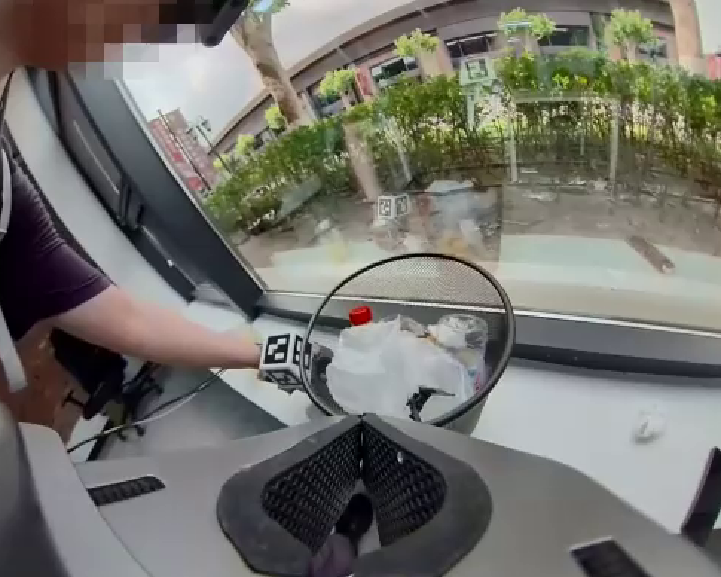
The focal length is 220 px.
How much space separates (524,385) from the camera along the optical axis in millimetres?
316

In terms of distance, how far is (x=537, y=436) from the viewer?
9.92 inches

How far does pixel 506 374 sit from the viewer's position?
343 millimetres

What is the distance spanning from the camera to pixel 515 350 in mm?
346

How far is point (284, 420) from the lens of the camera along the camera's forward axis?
437mm

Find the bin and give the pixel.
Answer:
[483, 301]

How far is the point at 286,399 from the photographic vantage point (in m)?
0.473

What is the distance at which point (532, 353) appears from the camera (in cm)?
33.1
